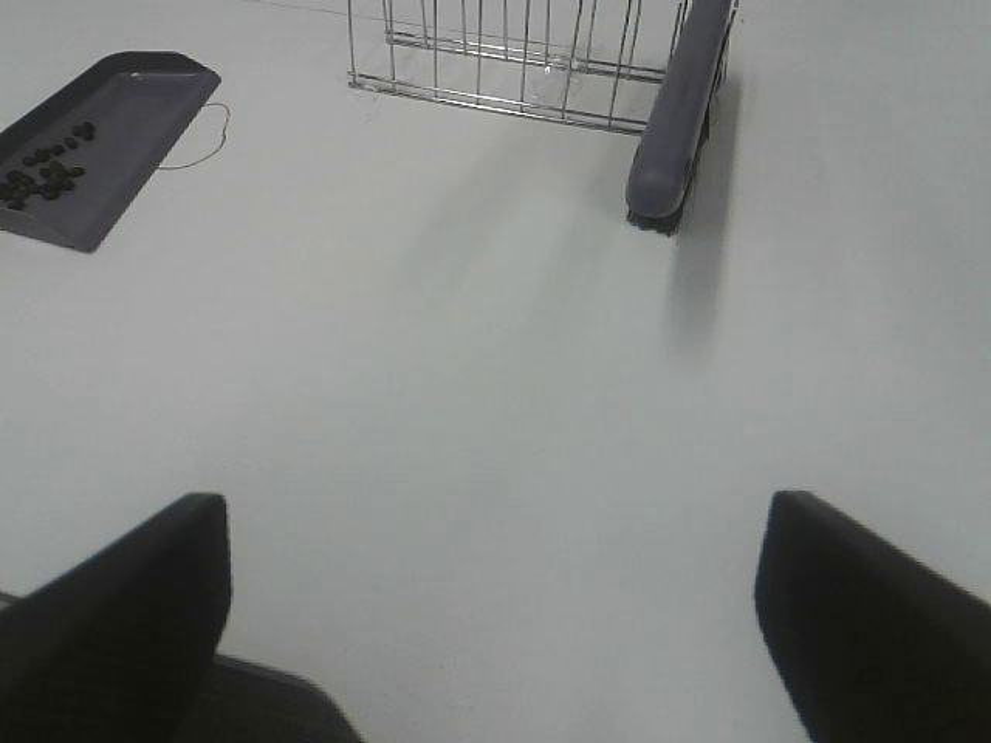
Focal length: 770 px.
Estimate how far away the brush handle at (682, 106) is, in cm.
43.8
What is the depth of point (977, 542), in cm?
39.5
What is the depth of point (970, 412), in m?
0.448
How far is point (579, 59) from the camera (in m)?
0.687
